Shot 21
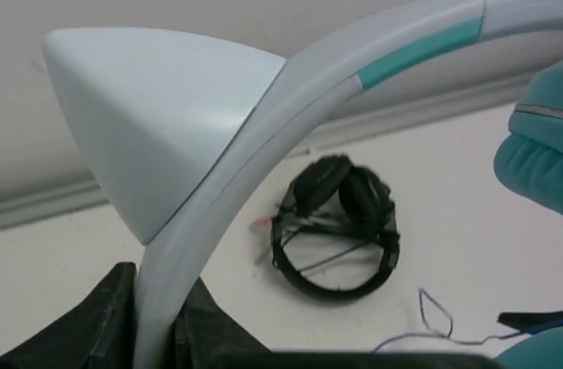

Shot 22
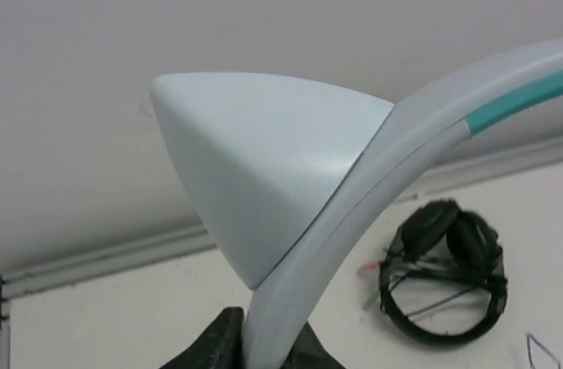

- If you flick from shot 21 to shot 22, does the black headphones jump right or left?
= right
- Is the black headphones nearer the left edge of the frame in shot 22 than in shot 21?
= no
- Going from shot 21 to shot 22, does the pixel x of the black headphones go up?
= yes
